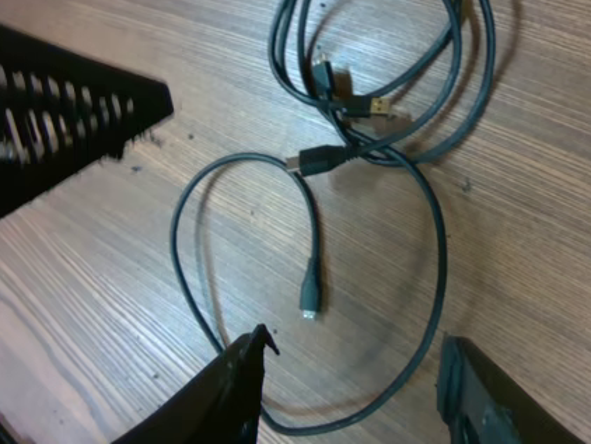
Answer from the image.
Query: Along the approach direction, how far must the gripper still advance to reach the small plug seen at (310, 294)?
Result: Approx. 20.2 cm.
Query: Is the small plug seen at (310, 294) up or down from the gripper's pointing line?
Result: Down.
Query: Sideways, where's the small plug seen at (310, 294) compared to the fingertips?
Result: 3.6 cm left.
